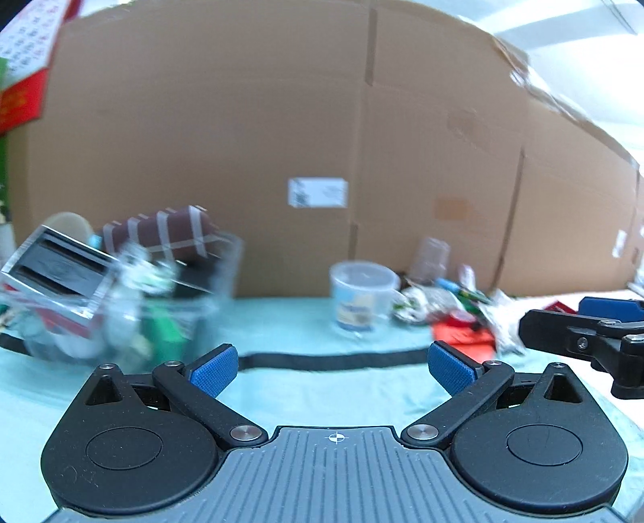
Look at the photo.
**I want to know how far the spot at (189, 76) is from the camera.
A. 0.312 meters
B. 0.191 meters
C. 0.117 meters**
A

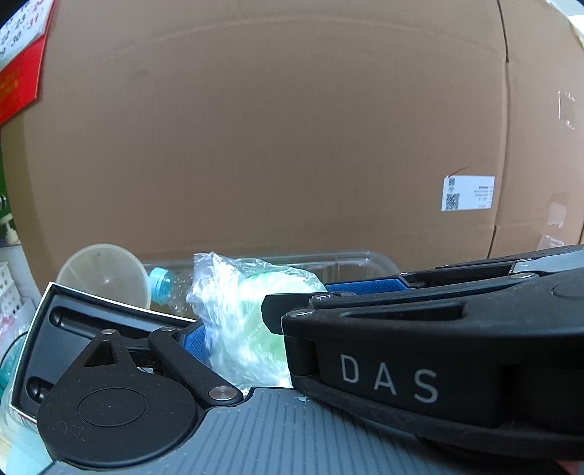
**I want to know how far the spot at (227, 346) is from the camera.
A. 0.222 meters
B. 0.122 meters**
B

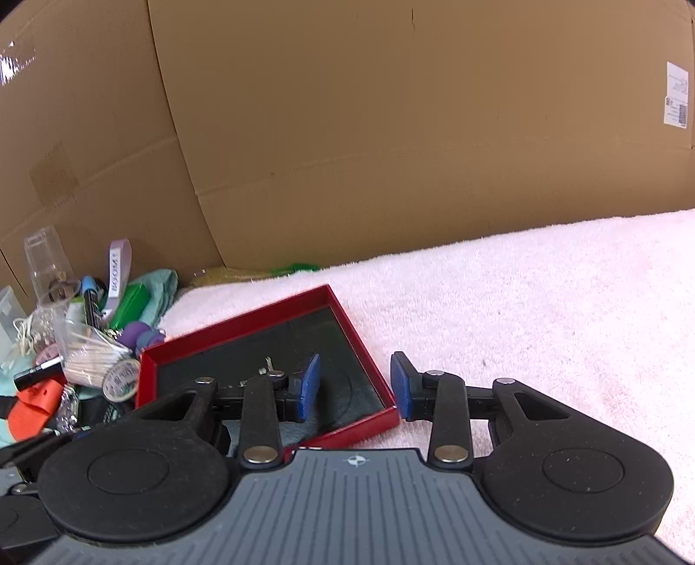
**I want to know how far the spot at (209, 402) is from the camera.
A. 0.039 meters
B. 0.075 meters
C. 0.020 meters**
B

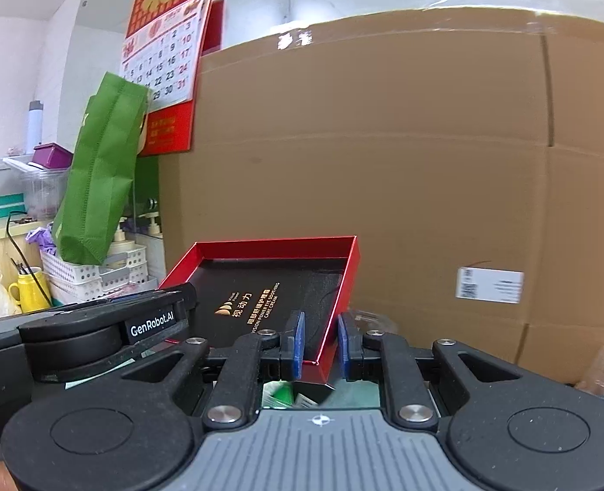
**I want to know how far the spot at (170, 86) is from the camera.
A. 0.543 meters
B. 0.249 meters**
A

